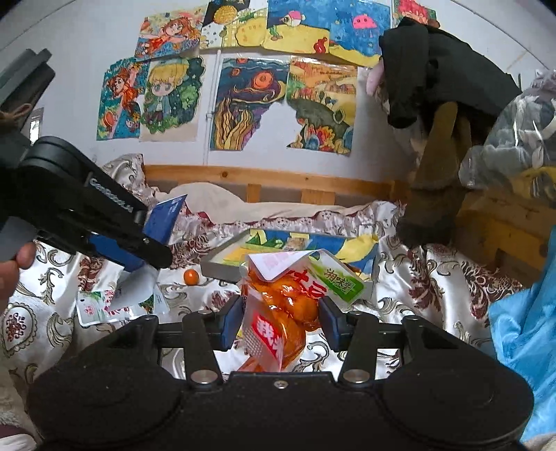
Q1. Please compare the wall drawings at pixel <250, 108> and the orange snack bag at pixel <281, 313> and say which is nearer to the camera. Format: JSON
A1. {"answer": "orange snack bag"}

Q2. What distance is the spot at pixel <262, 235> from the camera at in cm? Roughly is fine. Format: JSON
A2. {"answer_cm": 74}

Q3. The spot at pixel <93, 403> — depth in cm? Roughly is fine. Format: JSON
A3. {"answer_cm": 4}

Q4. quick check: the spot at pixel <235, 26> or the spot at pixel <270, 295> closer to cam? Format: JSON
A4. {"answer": "spot at pixel <270, 295>"}

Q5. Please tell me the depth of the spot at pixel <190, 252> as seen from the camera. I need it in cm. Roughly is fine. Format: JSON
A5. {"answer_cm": 62}

